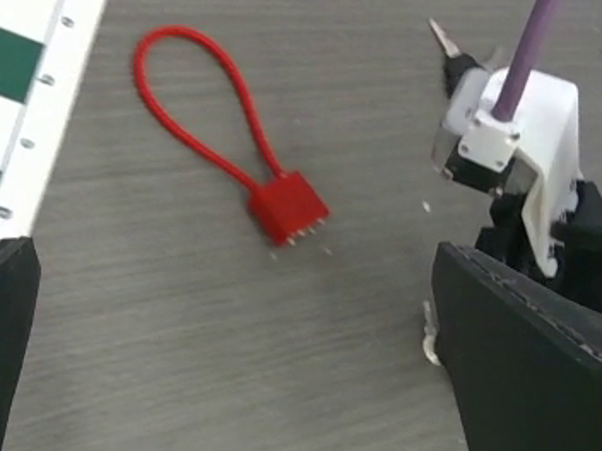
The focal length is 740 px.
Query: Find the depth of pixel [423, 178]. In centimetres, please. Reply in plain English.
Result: The z-distance from the camera to pixel [423, 178] is 46.7 centimetres.
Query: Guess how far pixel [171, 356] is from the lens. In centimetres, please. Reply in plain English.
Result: The distance from the camera to pixel [171, 356] is 35.4 centimetres.
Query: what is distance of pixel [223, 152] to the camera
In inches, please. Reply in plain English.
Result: The distance from the camera to pixel [223, 152] is 15.8 inches.
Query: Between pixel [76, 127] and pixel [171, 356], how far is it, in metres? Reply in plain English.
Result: The 3D distance between pixel [171, 356] and pixel [76, 127] comes to 0.123 metres.
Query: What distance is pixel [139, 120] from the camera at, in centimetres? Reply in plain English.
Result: Relative to the camera, pixel [139, 120] sits at a depth of 38.2 centimetres.
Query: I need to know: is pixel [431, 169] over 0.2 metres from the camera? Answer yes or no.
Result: Yes.
